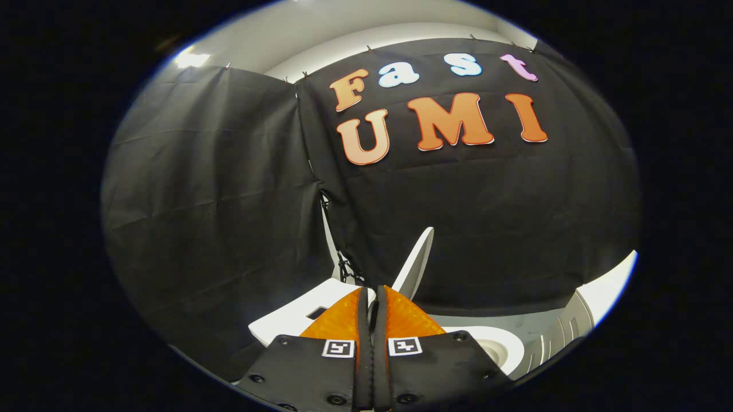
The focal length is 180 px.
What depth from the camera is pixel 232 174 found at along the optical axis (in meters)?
0.728

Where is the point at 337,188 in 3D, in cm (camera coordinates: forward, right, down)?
(115.7, -22.1, -14.6)

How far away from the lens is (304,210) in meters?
1.159

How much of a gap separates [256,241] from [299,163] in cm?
63.3

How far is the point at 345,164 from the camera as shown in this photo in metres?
1.074

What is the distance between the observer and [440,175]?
80.8cm

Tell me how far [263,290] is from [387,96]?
1.393 m

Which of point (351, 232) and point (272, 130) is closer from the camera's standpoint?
point (272, 130)

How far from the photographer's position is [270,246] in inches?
35.49

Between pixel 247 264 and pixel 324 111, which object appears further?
pixel 324 111

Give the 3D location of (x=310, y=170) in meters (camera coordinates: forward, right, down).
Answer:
(1.228, -0.431, -0.310)

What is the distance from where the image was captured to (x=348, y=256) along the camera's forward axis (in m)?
1.322

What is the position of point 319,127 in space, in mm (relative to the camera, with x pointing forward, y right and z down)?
(1075, -347, -611)

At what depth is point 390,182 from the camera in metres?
0.954

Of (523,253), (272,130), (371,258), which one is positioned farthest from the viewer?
(371,258)

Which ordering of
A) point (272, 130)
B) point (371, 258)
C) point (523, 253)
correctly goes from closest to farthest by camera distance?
point (523, 253) → point (272, 130) → point (371, 258)

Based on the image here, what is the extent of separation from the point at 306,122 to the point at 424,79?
2.726ft

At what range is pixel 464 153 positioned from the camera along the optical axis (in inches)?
28.34

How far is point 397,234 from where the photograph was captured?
101.2 cm

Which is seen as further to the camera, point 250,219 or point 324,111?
point 324,111

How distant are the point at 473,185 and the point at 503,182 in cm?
14.6

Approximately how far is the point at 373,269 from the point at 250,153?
3.796 feet

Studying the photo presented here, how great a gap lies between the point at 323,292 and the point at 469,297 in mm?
838
